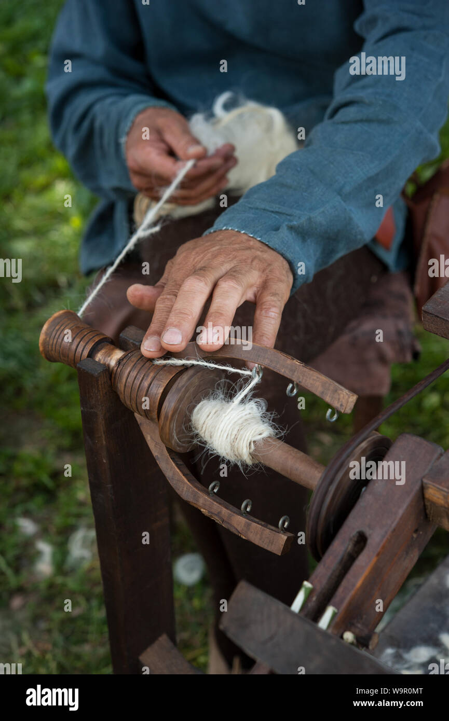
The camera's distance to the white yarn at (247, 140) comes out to 36.8 inches.
